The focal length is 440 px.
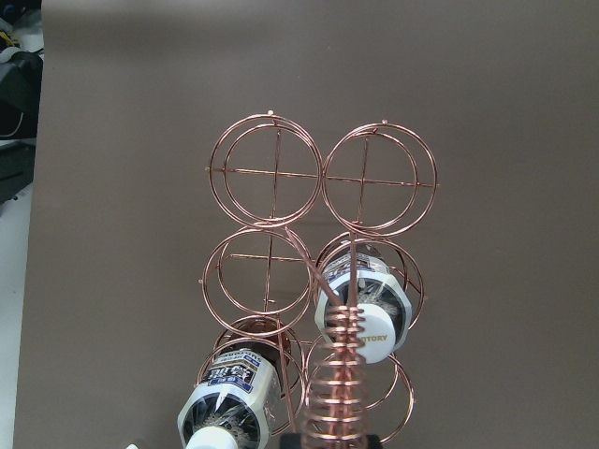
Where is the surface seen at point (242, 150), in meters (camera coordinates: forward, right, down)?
(0.519, -0.068, -0.092)

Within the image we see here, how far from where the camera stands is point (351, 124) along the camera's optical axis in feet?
1.671

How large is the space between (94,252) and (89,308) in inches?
2.74

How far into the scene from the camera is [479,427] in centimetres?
50.1

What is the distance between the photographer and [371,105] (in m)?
0.507

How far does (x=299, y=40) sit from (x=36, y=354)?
0.501 m

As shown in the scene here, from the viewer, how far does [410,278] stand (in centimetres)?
50.5

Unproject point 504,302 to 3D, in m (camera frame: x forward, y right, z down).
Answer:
(0.497, 0.234, 0.086)

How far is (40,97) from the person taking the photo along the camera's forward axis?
536 millimetres

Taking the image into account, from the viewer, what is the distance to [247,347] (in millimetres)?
377

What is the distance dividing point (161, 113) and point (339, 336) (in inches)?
15.06

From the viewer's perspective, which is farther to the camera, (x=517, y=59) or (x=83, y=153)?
(x=83, y=153)

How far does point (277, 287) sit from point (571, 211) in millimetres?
347

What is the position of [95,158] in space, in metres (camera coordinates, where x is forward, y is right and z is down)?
(0.532, -0.249, -0.084)

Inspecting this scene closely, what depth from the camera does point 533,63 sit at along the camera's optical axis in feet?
1.620

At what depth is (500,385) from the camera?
0.498m

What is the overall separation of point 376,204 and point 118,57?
359 millimetres

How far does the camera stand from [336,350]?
263 millimetres

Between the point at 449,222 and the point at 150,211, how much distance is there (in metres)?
0.355
